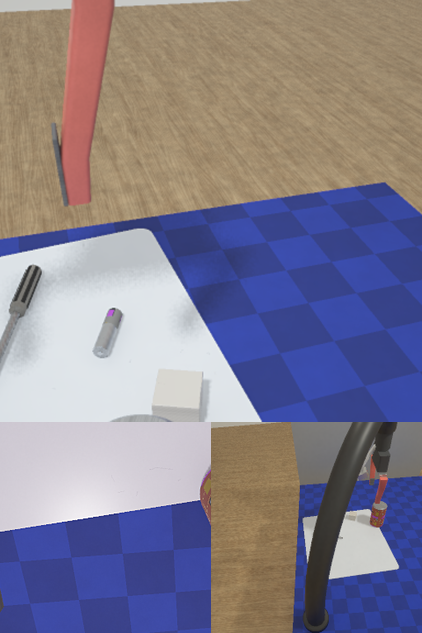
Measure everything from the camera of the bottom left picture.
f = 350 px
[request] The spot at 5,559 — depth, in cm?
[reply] Around 38.8cm.
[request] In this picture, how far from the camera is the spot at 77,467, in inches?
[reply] Around 13.2in.
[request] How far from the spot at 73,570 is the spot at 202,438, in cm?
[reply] Around 19.2cm.
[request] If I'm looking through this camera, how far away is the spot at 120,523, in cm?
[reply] Around 35.8cm.
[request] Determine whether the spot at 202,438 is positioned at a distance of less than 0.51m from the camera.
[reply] Yes.
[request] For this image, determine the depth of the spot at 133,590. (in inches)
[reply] Around 15.4in.
